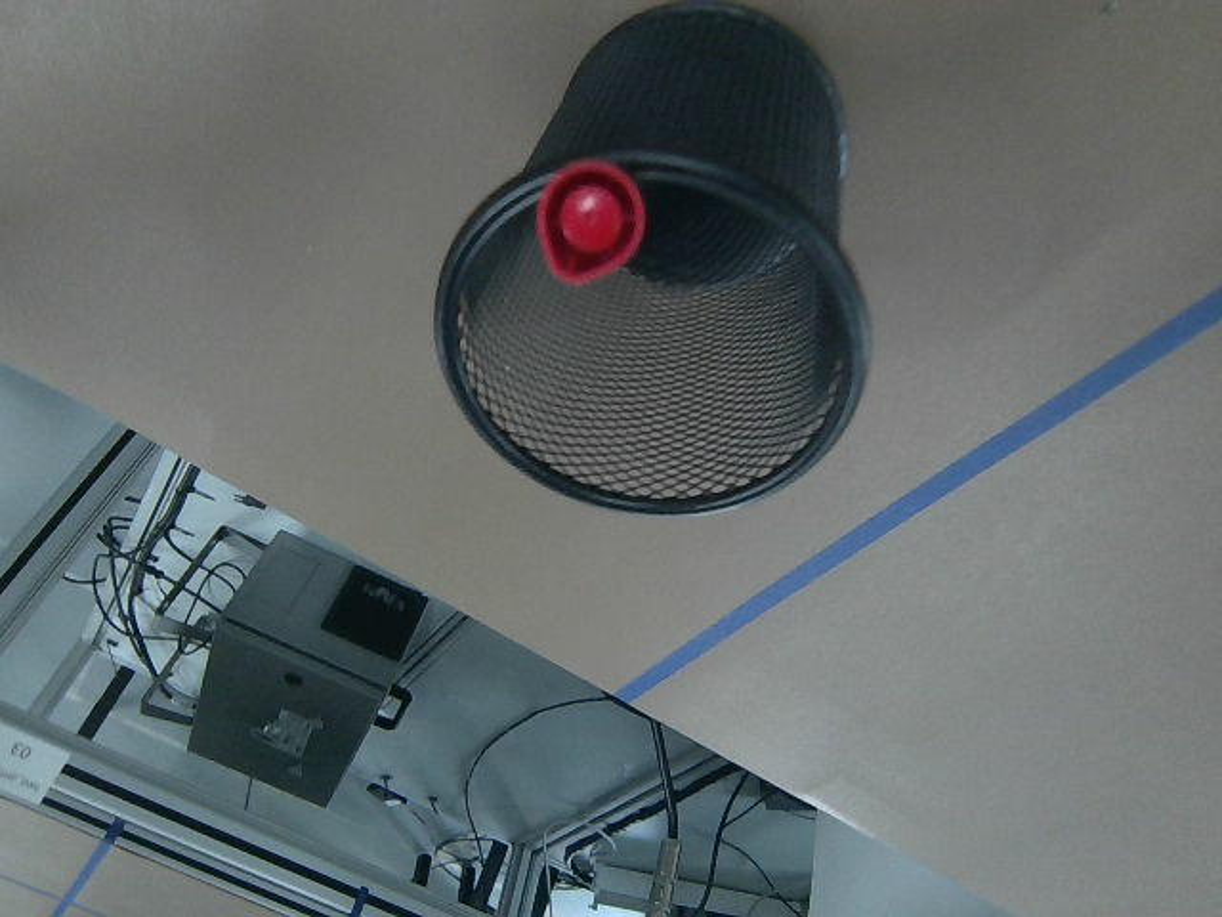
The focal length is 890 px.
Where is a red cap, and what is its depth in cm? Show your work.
Pixel: (592, 209)
Edge pixels: (590, 161), (590, 281)
Size in pixels = 281 - 161 = 120 px
Real size ≈ 2.1 cm
Distance = focal length * real size / size in pixels = 890 * 2.1 / 120 = 15.6 cm
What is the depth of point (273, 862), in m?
0.88
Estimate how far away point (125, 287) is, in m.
0.33
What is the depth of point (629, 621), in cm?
41.0
